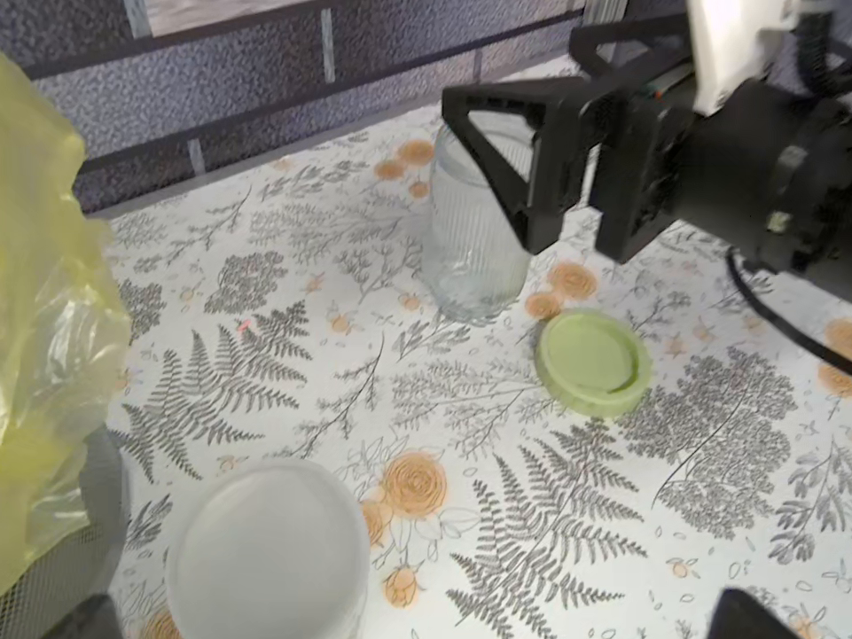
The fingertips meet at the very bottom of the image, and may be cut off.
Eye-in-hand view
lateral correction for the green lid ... Right.
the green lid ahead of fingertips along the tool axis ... 30.4 cm.
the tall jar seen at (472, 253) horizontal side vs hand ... Right.
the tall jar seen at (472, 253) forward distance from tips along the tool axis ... 30.0 cm.
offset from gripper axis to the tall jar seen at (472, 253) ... 4.4 cm right / 7.8 cm down.
